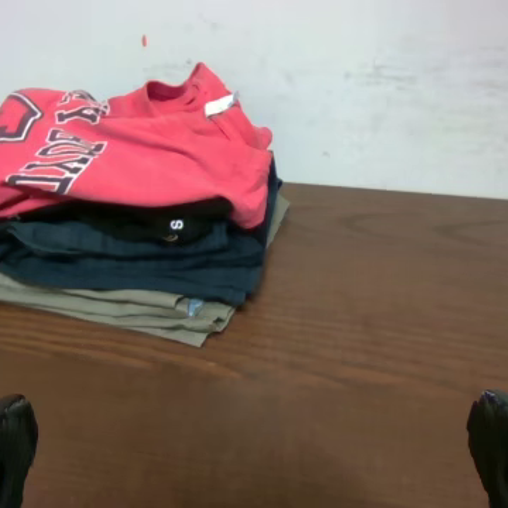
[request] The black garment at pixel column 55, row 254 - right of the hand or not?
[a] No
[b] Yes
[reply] [a] No
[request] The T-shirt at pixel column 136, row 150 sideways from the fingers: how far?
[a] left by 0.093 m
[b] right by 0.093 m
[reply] [a] left by 0.093 m
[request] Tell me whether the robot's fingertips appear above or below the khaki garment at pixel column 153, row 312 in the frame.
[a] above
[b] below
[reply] [b] below
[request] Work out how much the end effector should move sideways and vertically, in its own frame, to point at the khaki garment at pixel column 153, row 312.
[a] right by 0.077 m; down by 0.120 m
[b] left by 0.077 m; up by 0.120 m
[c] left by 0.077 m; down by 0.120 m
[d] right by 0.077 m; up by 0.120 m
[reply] [c] left by 0.077 m; down by 0.120 m
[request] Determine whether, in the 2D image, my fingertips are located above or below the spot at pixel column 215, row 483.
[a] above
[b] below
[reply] [a] above
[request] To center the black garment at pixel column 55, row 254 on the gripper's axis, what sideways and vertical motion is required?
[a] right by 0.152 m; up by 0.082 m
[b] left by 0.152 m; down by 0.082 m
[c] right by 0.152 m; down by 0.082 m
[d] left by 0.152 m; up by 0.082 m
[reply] [b] left by 0.152 m; down by 0.082 m
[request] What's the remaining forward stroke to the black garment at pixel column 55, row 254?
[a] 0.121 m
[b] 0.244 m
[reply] [b] 0.244 m
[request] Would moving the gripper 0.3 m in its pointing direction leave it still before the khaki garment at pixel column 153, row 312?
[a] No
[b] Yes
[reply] [a] No
